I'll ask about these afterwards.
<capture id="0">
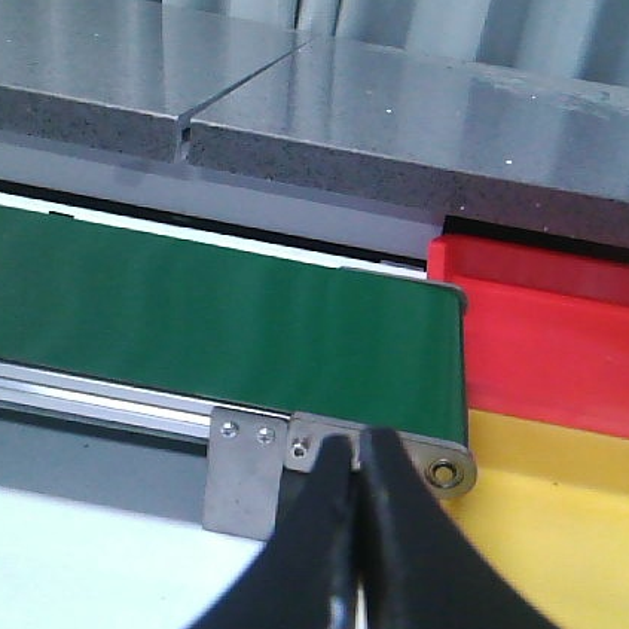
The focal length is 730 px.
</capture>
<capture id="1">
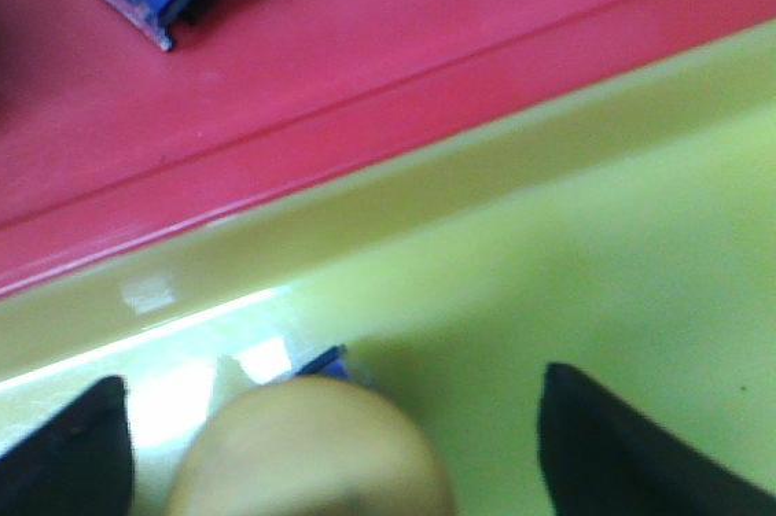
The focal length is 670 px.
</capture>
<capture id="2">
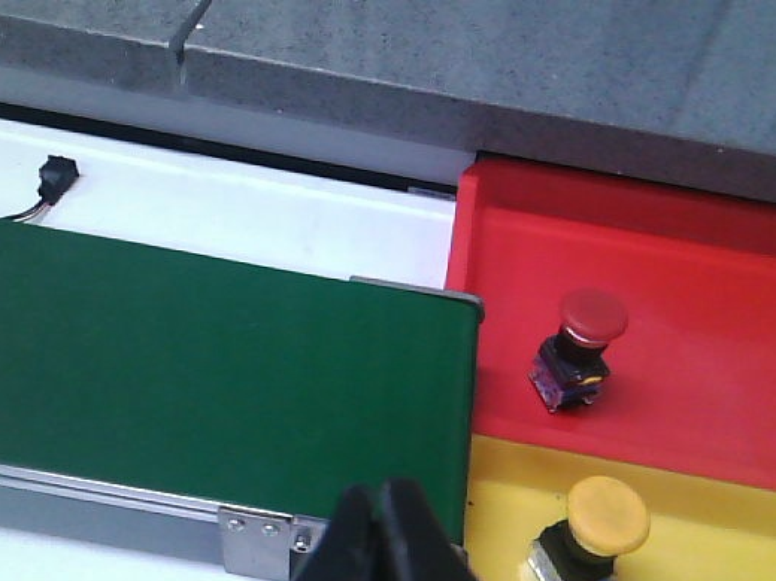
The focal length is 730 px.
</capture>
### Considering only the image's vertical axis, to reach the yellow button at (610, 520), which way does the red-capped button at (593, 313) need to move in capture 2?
down

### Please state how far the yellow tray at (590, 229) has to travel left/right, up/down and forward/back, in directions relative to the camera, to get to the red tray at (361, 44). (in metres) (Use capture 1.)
left: 0.054, then up: 0.047, then forward: 0.009

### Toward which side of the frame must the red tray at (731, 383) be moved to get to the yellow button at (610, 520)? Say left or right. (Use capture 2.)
left

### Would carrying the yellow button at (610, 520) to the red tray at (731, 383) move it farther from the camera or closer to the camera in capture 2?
farther

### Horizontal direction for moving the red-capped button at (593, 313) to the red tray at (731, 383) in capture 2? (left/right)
right

